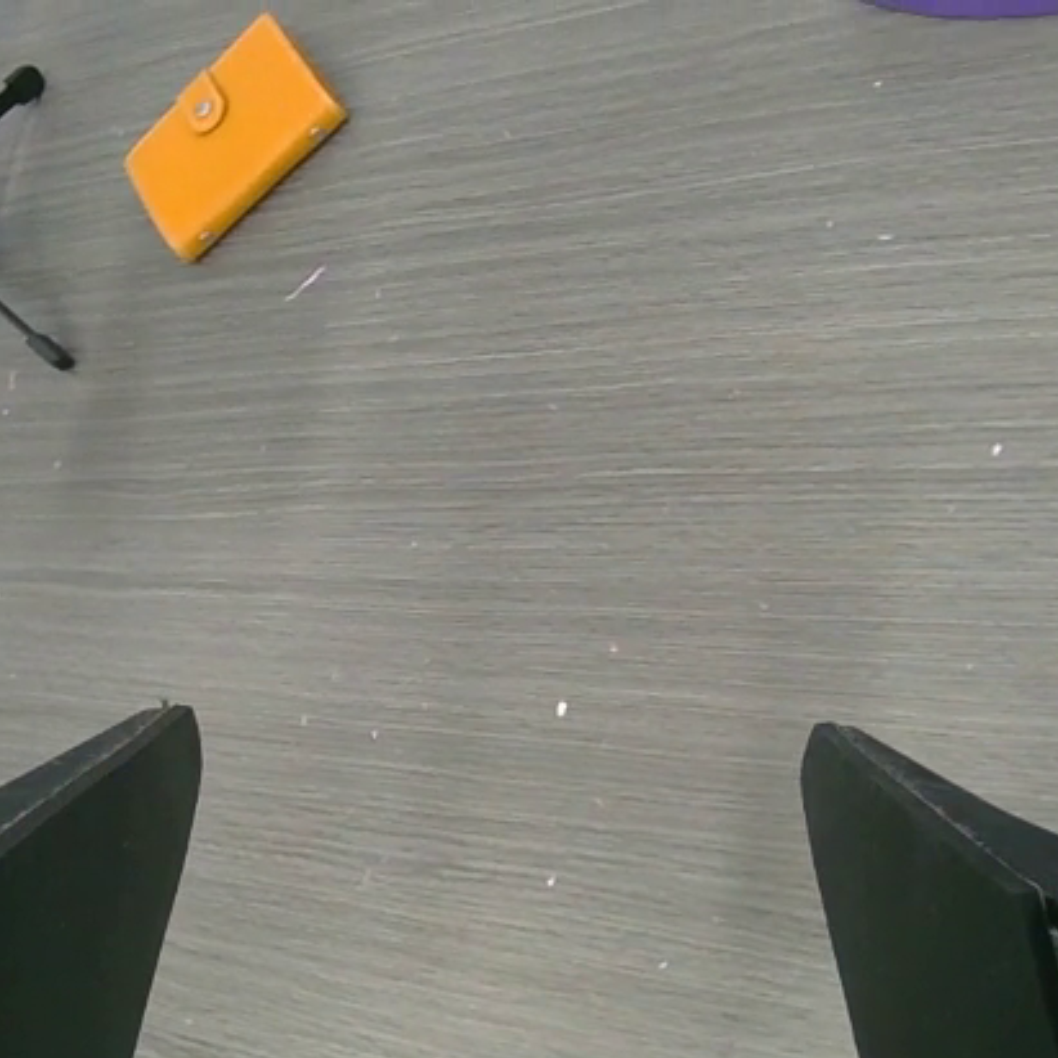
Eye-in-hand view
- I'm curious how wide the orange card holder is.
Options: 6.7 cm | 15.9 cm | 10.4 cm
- 10.4 cm
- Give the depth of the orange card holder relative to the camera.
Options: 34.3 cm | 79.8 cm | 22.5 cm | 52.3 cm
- 52.3 cm
